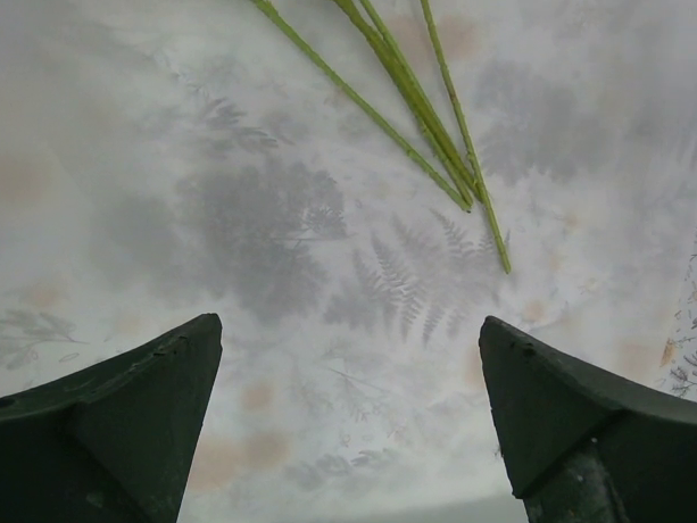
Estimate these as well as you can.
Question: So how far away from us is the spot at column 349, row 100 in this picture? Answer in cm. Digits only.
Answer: 28.8

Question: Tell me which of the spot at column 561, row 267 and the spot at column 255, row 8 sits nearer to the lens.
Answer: spot at column 255, row 8

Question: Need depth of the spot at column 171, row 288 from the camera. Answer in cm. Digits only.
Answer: 26.9

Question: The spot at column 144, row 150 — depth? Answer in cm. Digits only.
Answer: 25.7

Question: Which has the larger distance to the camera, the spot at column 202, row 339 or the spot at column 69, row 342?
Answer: spot at column 69, row 342

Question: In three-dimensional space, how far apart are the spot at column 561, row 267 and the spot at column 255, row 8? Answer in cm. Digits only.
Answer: 28.9

